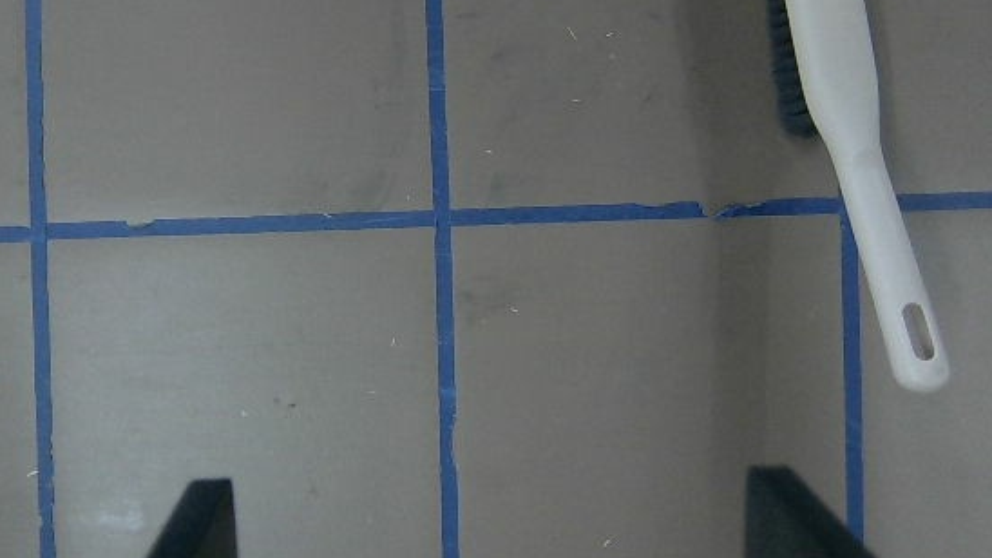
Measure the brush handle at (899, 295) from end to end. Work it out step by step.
Physical size ≈ 12.0 cm
Opposite edges: (860, 153), (926, 390)
Apparent size = √((926 - 860)² + (390 - 153)²) = 246 px
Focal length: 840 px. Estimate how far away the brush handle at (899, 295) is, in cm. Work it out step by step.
Distance from the camera = focal length · physical size / apparent size = 840 · 12.0 / 246 = 41.0 cm
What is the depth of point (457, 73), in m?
0.497
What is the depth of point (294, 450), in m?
0.501
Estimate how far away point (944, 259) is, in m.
0.486
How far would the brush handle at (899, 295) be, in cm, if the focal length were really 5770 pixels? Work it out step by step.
Distance from the camera = focal length · physical size / apparent size = 5770 · 12.0 / 246 = 281.5 cm
